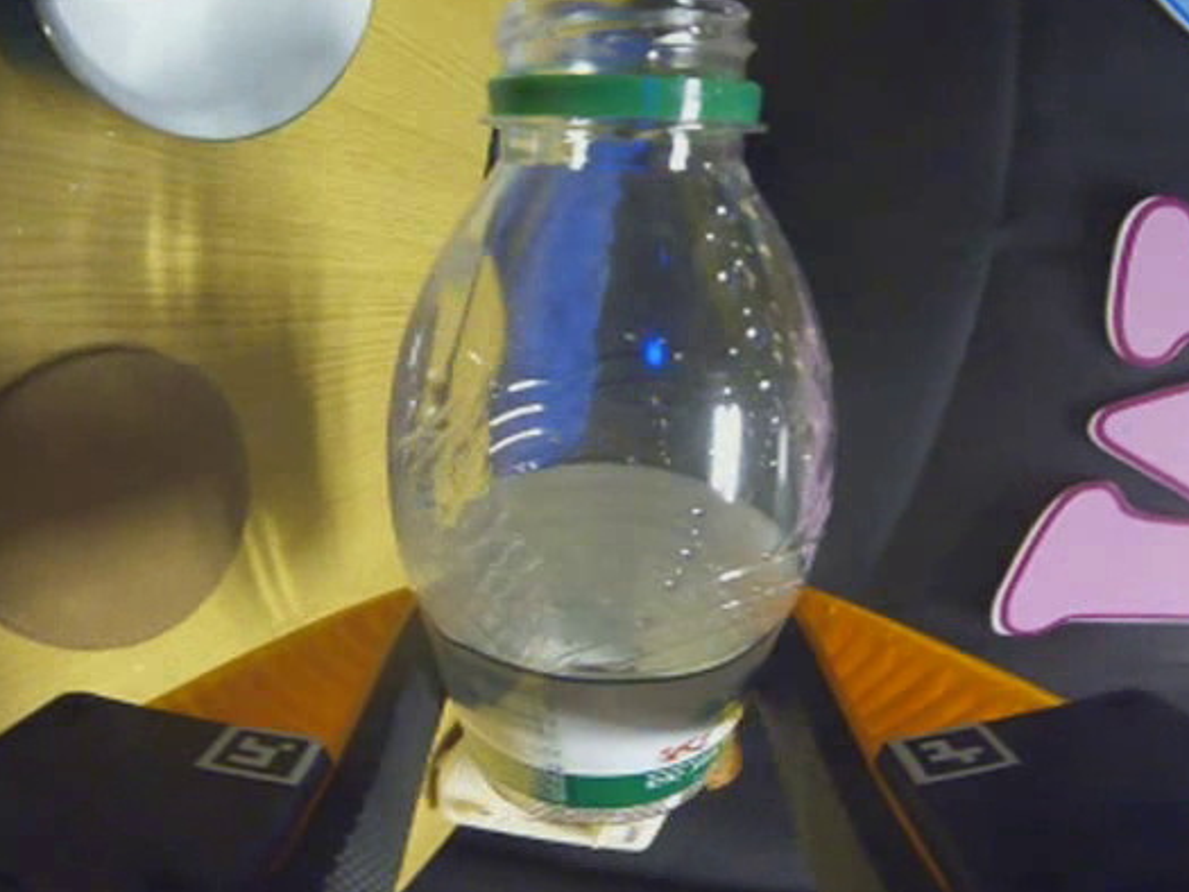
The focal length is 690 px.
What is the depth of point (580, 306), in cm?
8.8
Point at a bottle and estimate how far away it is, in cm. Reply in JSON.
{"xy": [612, 358], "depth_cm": 8.8}
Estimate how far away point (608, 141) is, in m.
0.087
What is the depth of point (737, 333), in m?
0.090
